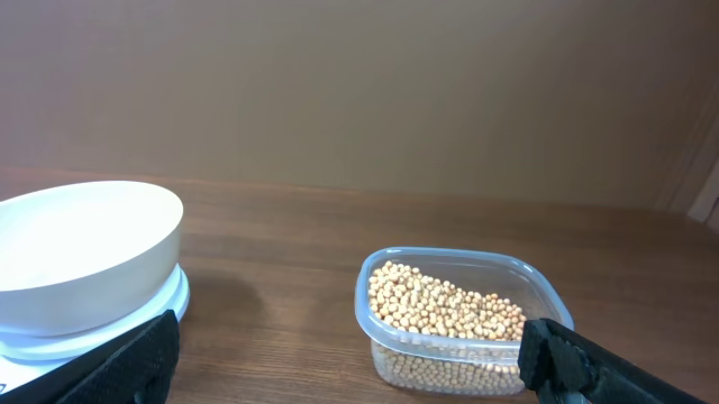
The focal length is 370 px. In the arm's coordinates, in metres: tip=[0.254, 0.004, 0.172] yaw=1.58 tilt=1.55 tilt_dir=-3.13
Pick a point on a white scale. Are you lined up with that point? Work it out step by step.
White scale: at (34, 355)
Going straight down, the gripper lands: below the image
Offset right in the image ~ -0.223 m
Offset up in the image ~ 0.113 m
Image right, in the arm's axes = (cos(yaw), sin(yaw)) = (cos(1.58), sin(1.58)) = (-0.009, 1.000)
Image up, in the arm's axes = (-sin(yaw), cos(yaw)) = (-1.000, -0.009)
Move = offset right * image right + offset up * image up = -0.223 * (-0.009, 1.000) + 0.113 * (-1.000, -0.009) = (-0.111, -0.224) m
Target = tip + move = (0.254, 0.004) + (-0.111, -0.224) = (0.143, -0.220) m
Distance to move = sqrt((-0.111)**2 + (-0.224)**2) = 0.250 m
Lined up (within 0.02 m)? 0.250 >= 0.02, so no
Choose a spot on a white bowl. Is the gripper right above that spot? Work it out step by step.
White bowl: at (91, 231)
Going straight down, the gripper lands: below the image
Offset right in the image ~ -0.260 m
Offset up in the image ~ 0.239 m
Image right, in the arm's axes = (cos(yaw), sin(yaw)) = (cos(1.58), sin(1.58)) = (-0.009, 1.000)
Image up, in the arm's axes = (-sin(yaw), cos(yaw)) = (-1.000, -0.009)
Move = offset right * image right + offset up * image up = -0.260 * (-0.009, 1.000) + 0.239 * (-1.000, -0.009) = (-0.237, -0.262) m
Target = tip + move = (0.254, 0.004) + (-0.237, -0.262) = (0.017, -0.258) m
Distance to move = sqrt((-0.237)**2 + (-0.262)**2) = 0.353 m
Lined up (within 0.02 m)? 0.353 >= 0.02, so no
